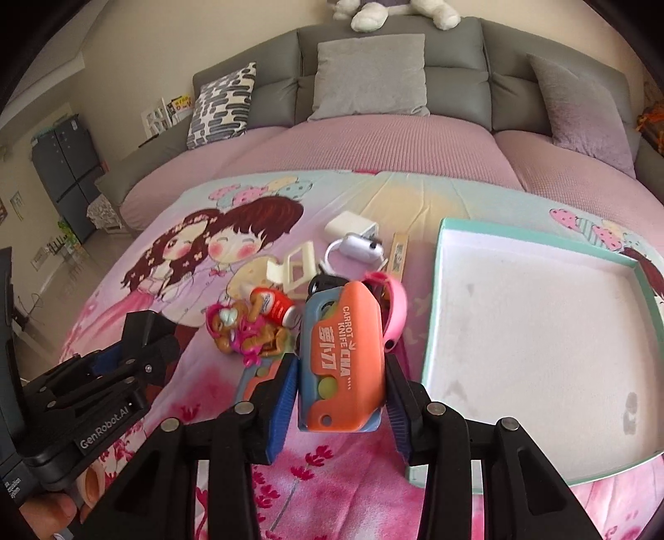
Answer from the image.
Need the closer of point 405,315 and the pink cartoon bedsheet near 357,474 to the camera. the pink cartoon bedsheet near 357,474
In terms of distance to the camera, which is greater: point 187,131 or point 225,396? point 187,131
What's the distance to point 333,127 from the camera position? 0.617 m
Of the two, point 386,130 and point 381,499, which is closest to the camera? point 381,499
